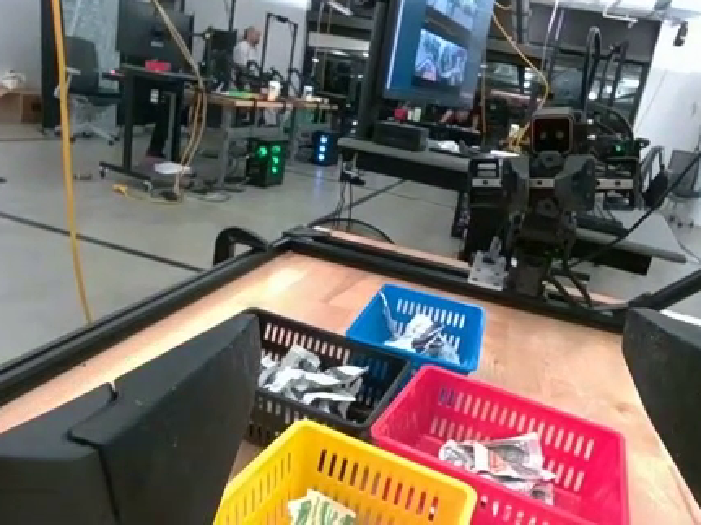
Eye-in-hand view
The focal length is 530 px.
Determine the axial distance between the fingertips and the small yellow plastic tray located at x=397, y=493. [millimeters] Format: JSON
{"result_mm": 136}
